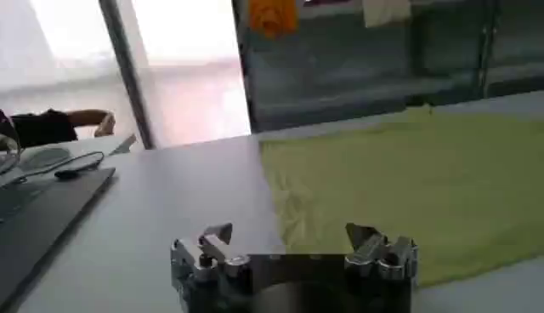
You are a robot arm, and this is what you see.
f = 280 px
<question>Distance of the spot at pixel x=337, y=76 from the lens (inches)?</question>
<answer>60.0</answer>
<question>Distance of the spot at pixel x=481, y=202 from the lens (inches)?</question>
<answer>12.7</answer>
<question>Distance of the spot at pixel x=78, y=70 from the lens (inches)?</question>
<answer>64.1</answer>
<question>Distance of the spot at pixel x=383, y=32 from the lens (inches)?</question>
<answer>57.6</answer>
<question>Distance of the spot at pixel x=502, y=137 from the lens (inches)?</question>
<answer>19.0</answer>
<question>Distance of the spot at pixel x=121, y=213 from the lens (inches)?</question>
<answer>15.9</answer>
